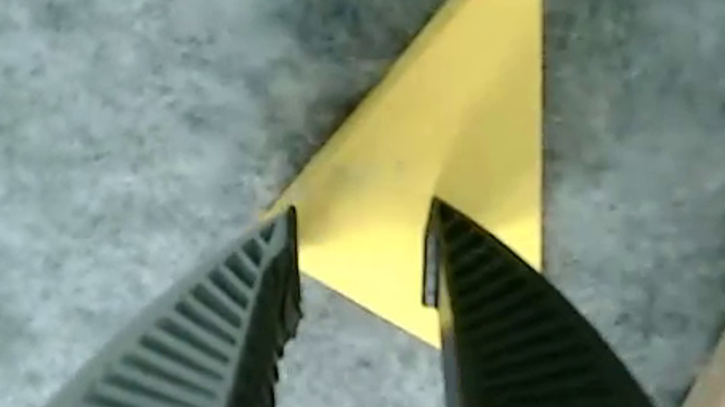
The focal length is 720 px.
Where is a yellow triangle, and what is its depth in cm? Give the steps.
Location: (451, 114)
Endpoints: (388, 70), (541, 200)
Size in pixels = √((541 − 388)² + (200 − 70)²) = 201 px
Real size ≈ 3.9 cm
Distance = focal length × real size / size in pixels = 720 × 3.9 / 201 = 14.0 cm
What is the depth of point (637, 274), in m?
0.15
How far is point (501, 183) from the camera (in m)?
0.14
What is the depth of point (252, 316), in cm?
10.1
